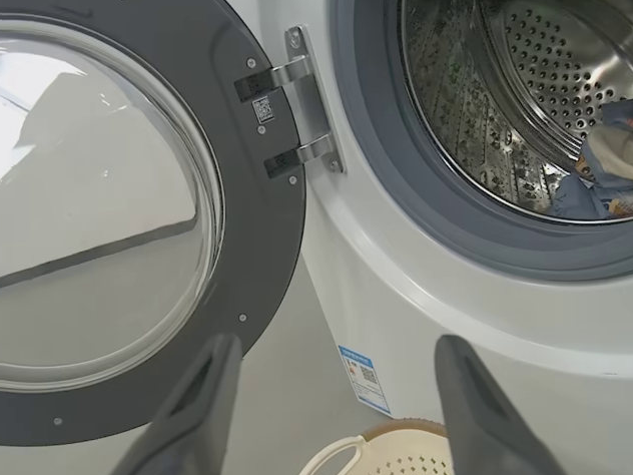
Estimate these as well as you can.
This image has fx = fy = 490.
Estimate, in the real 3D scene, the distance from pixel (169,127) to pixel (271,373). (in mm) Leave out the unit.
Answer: 533
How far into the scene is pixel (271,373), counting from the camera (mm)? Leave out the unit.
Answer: 818
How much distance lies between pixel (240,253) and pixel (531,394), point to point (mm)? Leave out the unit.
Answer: 286
